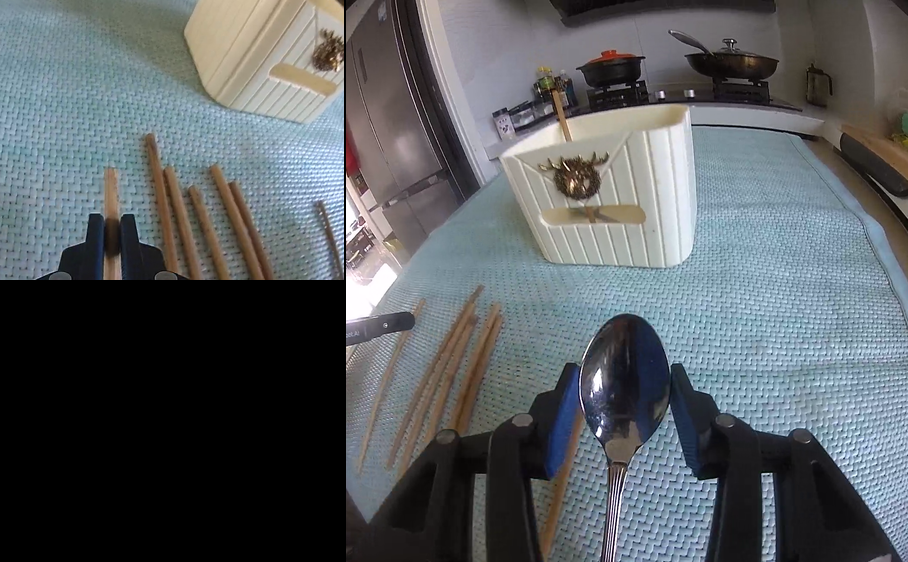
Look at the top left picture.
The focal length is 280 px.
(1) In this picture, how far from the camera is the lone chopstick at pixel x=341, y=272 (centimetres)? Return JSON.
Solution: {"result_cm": 21.3}
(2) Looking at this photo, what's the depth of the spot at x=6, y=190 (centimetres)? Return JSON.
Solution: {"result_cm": 14.3}
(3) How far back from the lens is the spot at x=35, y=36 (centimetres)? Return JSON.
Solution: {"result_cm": 22.2}
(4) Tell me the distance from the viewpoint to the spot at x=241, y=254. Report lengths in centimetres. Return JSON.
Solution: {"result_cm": 18.3}
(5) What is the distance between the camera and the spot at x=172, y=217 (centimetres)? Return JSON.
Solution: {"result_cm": 18.0}
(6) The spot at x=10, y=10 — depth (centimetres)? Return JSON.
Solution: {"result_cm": 23.3}
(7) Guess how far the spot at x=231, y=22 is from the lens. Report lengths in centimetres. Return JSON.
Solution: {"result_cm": 23.9}
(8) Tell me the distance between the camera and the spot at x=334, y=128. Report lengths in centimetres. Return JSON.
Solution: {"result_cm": 34.6}
